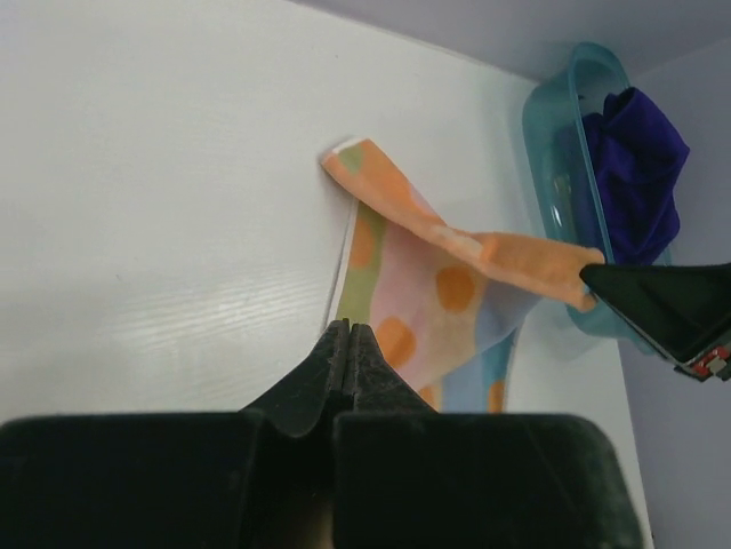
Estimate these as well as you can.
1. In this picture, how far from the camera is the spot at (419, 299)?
40 centimetres
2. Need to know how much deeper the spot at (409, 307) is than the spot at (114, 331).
14 centimetres
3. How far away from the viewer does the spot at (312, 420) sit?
7 centimetres
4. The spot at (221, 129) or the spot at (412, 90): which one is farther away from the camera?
the spot at (412, 90)
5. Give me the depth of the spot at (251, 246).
30 centimetres
